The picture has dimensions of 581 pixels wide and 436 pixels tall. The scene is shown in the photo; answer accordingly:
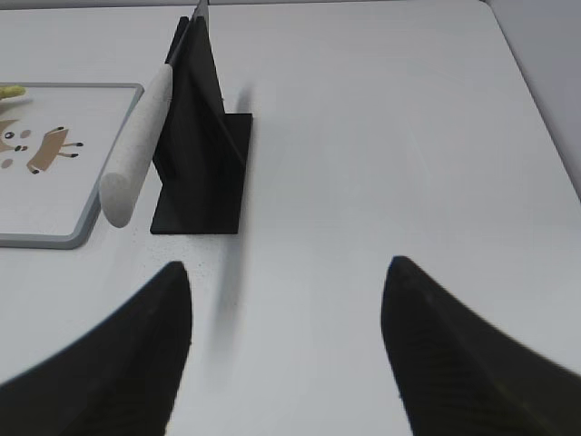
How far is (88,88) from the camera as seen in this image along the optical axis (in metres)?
0.524

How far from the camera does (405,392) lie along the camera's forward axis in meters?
0.105

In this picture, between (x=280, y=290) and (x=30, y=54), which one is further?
(x=30, y=54)

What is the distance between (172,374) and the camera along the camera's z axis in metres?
0.104

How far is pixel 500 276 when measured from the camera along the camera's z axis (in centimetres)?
35.9

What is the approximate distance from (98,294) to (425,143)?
33.4 cm

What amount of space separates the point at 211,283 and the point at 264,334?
6.3 cm

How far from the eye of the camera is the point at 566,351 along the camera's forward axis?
1.052ft

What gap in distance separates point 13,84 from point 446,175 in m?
0.508

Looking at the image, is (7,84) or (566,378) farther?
(7,84)

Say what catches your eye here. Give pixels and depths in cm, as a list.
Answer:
- pale handle [135,145]: 25.9 cm

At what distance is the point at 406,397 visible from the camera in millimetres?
104

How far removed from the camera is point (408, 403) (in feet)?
0.339

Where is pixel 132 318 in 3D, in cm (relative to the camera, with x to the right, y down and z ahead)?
(-3.1, 2.3, 8.8)

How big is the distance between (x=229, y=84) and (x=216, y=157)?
5.77 inches

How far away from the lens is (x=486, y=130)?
460mm

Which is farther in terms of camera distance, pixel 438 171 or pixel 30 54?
pixel 30 54

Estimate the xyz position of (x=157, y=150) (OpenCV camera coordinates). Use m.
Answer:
(-0.095, -0.036, 0.315)
